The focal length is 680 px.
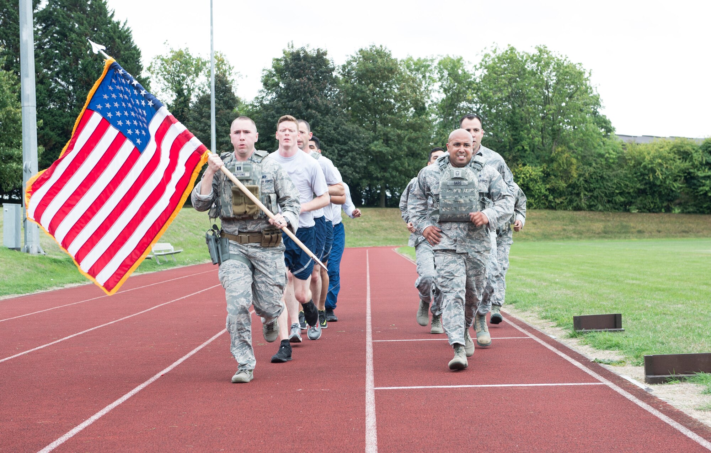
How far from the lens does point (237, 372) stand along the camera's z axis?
18.9ft

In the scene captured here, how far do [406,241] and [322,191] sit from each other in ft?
140

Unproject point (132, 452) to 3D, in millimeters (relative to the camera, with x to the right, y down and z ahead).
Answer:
(-1320, 1331, 4027)

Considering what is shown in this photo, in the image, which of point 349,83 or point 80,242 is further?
point 349,83

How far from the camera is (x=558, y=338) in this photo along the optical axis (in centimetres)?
777

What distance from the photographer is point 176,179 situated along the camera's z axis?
240 inches

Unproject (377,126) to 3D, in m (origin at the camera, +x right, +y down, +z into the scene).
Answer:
(2.07, -9.32, 63.59)

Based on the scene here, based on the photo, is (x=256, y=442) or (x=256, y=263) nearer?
(x=256, y=442)

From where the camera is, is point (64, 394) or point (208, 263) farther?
point (208, 263)

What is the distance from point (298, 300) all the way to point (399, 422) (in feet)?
9.90

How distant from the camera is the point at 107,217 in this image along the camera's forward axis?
609 cm

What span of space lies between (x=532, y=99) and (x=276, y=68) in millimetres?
24571

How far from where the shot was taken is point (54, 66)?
174 feet

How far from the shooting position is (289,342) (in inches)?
270

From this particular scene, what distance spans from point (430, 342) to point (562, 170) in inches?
2348

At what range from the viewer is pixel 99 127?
615cm

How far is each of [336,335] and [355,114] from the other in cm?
5850

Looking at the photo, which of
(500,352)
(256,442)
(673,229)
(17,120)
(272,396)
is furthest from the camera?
(673,229)

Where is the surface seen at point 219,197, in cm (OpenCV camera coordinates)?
(-118, -25, 591)

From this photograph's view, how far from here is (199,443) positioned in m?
4.14

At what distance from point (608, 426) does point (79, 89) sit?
55.3 metres

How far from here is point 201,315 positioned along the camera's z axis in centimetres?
1055

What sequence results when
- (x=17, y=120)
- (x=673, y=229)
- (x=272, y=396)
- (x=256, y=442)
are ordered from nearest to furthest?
(x=256, y=442) < (x=272, y=396) < (x=17, y=120) < (x=673, y=229)
